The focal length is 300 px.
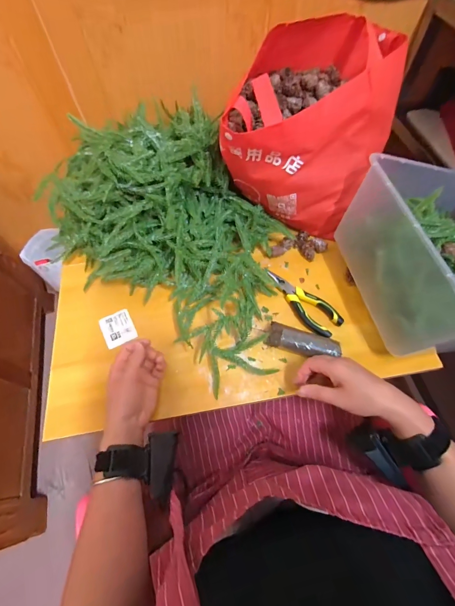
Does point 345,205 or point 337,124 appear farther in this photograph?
point 345,205

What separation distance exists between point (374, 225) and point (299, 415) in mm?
312

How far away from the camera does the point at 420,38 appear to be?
0.625 m

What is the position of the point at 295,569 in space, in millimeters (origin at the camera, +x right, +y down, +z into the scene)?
(67, 264, 293)

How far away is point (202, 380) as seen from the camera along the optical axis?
0.447 m

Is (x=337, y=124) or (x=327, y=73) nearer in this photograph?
(x=337, y=124)

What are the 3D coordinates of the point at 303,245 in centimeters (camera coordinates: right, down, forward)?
(14.2, -10.8, 55.5)

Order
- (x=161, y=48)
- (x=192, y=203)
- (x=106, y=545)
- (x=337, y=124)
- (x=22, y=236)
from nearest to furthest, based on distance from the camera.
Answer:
1. (x=106, y=545)
2. (x=337, y=124)
3. (x=192, y=203)
4. (x=161, y=48)
5. (x=22, y=236)

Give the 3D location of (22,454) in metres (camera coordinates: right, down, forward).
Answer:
(-0.505, 0.373, 0.729)

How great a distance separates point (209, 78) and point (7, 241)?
714 mm

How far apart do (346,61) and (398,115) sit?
0.668 feet

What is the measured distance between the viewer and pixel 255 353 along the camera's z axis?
46.9 centimetres

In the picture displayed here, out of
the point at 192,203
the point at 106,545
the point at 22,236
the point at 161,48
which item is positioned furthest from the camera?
the point at 22,236

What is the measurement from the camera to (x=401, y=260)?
1.335ft

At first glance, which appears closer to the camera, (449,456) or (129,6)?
(449,456)

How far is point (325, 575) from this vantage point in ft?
0.942

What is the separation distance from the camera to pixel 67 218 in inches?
20.76

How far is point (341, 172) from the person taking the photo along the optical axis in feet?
1.540

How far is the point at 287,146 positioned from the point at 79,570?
0.545 metres

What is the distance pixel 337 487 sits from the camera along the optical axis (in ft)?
0.896

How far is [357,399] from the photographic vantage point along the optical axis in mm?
357

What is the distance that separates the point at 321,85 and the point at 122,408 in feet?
2.033

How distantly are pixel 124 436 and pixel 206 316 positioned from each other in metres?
0.215
